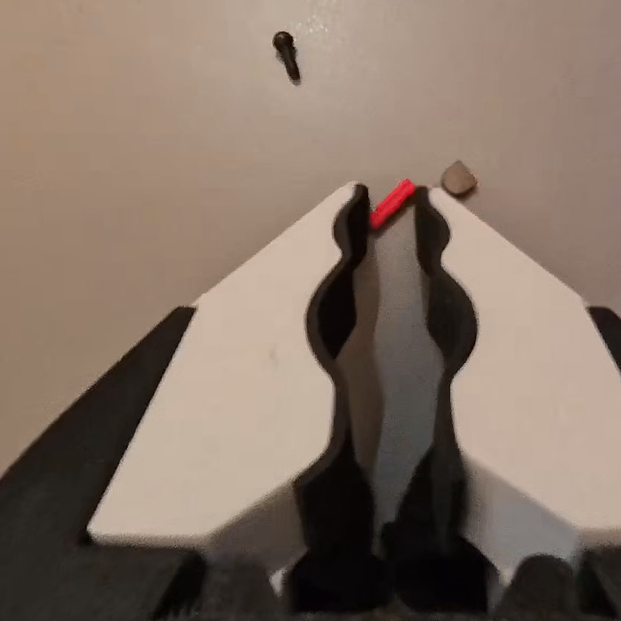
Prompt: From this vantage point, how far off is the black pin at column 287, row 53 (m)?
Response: 0.152m

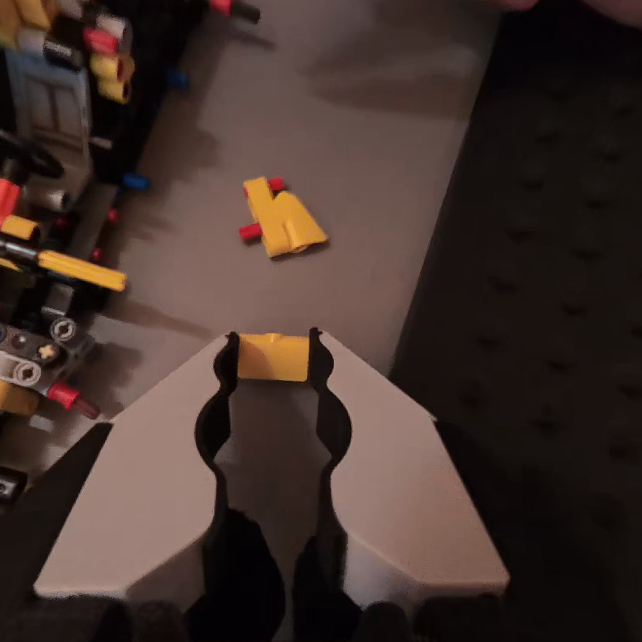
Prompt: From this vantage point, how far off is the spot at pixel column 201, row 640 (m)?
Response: 0.126m

